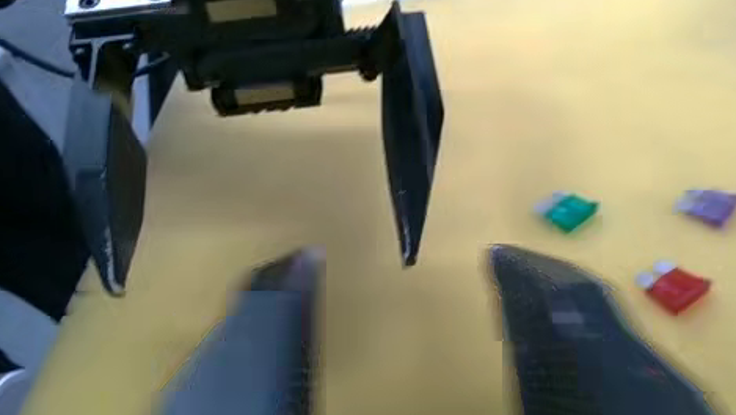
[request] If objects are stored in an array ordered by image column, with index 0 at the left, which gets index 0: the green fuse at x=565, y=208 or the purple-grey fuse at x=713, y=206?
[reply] the green fuse
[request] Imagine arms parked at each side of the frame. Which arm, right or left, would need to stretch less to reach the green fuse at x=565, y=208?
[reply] right
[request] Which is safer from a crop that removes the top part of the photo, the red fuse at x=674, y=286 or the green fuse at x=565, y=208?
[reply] the red fuse
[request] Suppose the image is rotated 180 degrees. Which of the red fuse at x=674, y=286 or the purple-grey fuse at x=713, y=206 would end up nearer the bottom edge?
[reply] the purple-grey fuse
